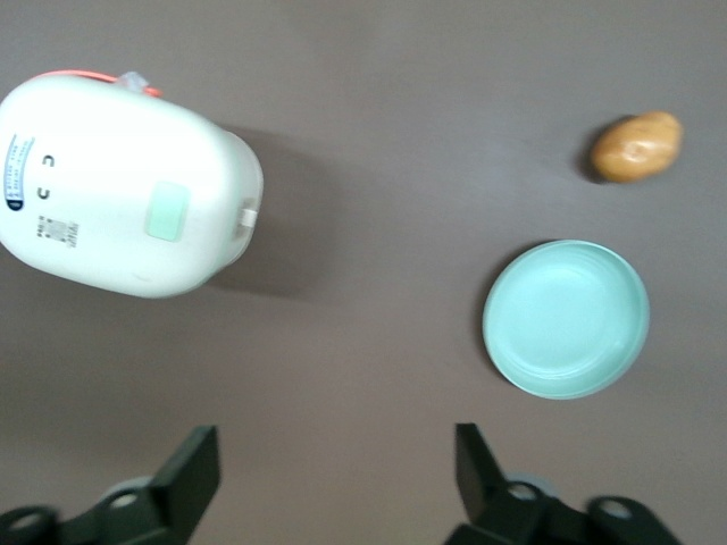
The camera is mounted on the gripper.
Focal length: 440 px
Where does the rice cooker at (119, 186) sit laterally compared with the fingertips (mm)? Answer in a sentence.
The sideways correction needed to align the end effector with the rice cooker at (119, 186) is 180 mm to the left.
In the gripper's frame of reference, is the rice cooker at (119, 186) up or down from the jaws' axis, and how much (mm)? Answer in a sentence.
The up/down offset of the rice cooker at (119, 186) from the tool axis, in the tool frame, is 96 mm up.
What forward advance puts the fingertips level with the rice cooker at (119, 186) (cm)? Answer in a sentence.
The remaining forward travel before the fingers are even with the rice cooker at (119, 186) is 18.8 cm.
